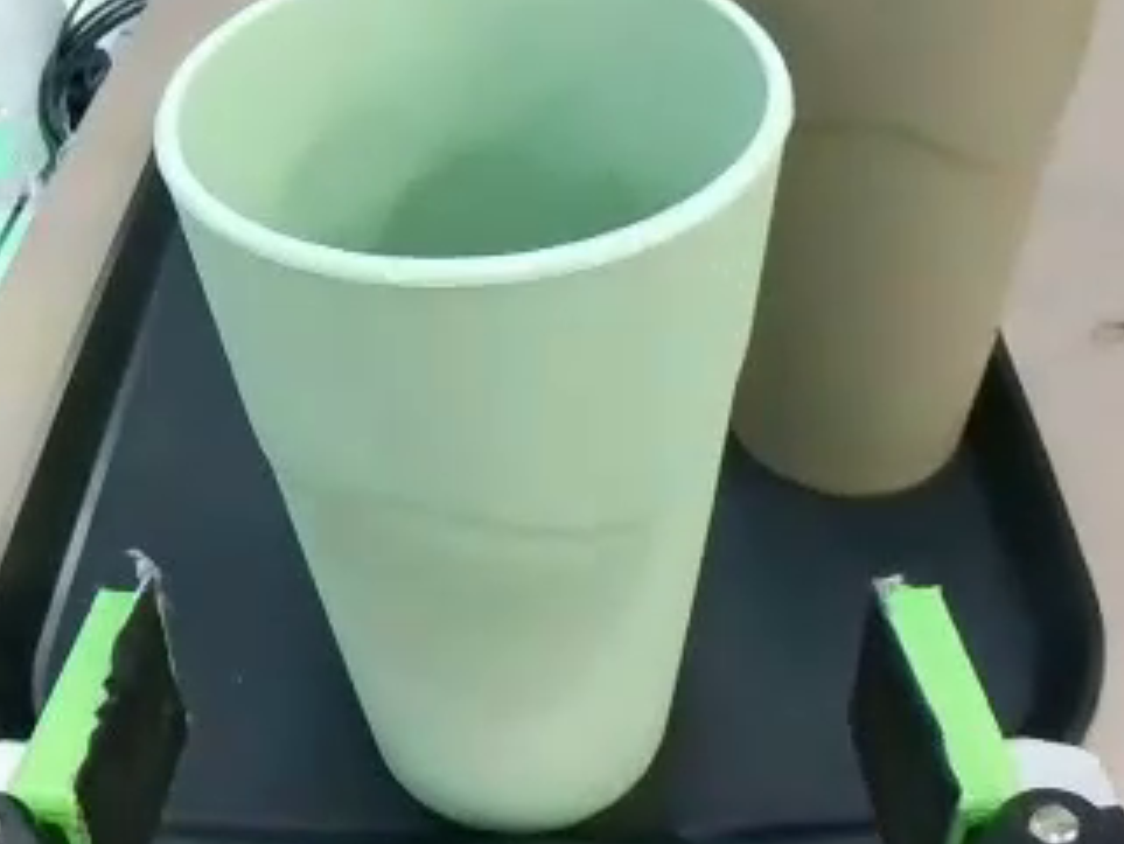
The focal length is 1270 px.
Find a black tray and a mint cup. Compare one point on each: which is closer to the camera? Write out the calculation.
Black tray: pixel (152, 467), depth ≈ 33.4 cm
Mint cup: pixel (470, 176), depth ≈ 22.3 cm
Depths: 22.3 < 33.4
Closer: mint cup
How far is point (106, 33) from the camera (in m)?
0.769
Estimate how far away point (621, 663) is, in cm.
20.8
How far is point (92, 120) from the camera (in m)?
0.479
